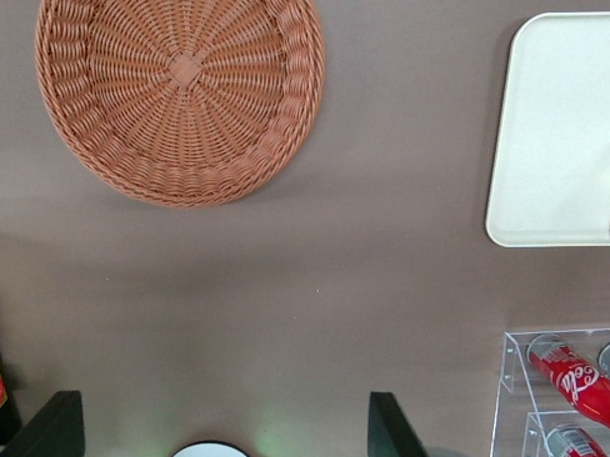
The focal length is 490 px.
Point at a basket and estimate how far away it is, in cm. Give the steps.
Position in the image: (180, 44)
Opposite edges: (38, 72), (323, 72)
Span in pixels = 323 − 38 = 285 px
Actual span ≈ 29.2 cm
Distance from the camera = focal length × actual span / span in pixels = 490 × 29.2 / 285 = 50.2 cm
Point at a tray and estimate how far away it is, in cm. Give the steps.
Position in the image: (583, 74)
Opposite edges: (574, 13), (574, 245)
Span in pixels = 245 − 13 = 232 px
Actual span ≈ 27.0 cm
Distance from the camera = focal length × actual span / span in pixels = 490 × 27.0 / 232 = 57.0 cm
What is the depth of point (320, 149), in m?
0.57
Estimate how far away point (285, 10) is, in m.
0.49
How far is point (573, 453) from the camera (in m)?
0.57
